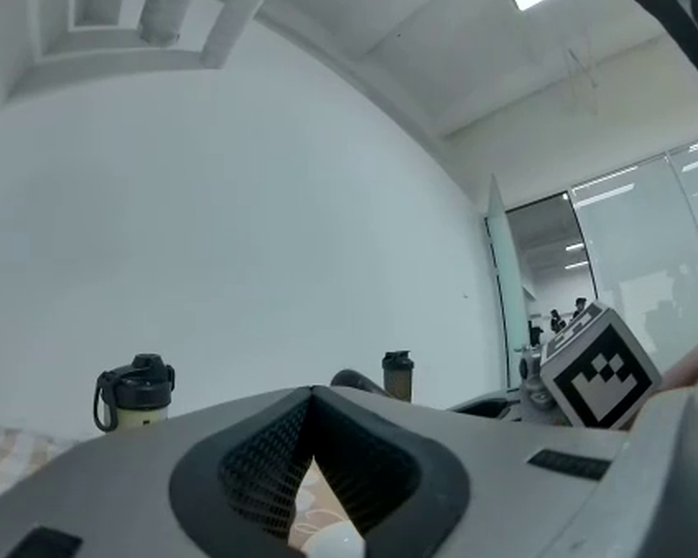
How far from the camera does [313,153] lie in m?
0.86

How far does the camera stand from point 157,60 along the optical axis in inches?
17.62

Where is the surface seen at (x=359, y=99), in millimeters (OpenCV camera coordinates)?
(87, -1042, 1244)

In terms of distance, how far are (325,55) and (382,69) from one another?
2.677 feet

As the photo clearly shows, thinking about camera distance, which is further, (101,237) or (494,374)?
(494,374)

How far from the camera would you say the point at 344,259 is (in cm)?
87.8

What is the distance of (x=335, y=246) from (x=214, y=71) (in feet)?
2.45

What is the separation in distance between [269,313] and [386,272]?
568 millimetres

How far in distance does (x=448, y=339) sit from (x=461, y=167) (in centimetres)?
241.5

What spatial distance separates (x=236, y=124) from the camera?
2.086ft

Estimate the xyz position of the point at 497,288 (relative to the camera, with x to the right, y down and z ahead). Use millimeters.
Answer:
(1597, 123, 2513)

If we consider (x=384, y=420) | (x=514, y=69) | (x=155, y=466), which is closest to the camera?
(x=155, y=466)

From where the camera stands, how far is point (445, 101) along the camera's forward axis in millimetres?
2301

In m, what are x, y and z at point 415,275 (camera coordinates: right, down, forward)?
(0.333, -0.014, 1.233)

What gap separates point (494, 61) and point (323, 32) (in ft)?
5.66

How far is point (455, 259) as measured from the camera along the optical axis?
1705 millimetres

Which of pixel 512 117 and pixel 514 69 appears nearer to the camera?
pixel 514 69

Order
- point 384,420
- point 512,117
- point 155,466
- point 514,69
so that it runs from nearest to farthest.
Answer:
1. point 155,466
2. point 384,420
3. point 514,69
4. point 512,117

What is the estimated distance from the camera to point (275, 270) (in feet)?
2.18

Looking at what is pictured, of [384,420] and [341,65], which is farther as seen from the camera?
[341,65]

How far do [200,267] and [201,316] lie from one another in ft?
0.38

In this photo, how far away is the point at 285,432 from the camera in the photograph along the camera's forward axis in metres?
0.08

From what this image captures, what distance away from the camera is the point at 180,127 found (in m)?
0.51
